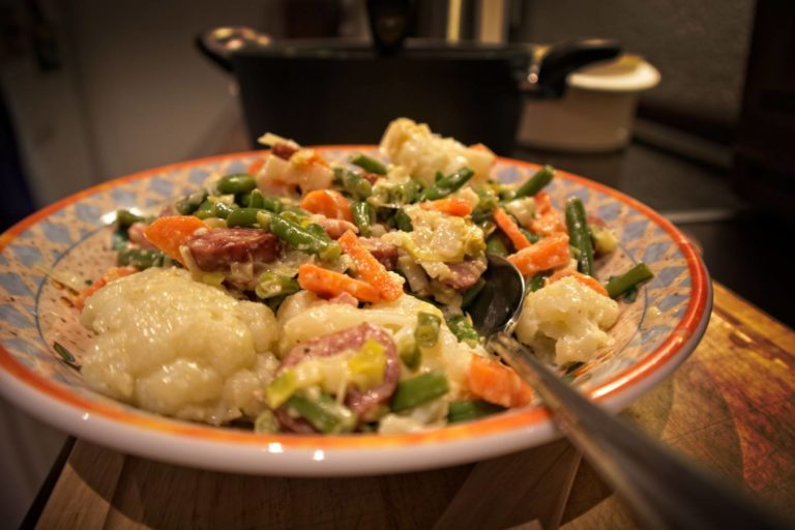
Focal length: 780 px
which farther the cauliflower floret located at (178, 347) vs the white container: the white container
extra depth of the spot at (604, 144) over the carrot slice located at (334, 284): 29.7cm
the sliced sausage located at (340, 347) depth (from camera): 23.0cm
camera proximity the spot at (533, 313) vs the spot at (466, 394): the spot at (466, 394)
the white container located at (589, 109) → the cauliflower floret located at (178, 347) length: 38.5cm
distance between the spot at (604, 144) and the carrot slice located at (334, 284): 35.4cm
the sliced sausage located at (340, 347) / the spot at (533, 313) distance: 8.0cm
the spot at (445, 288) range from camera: 28.6cm
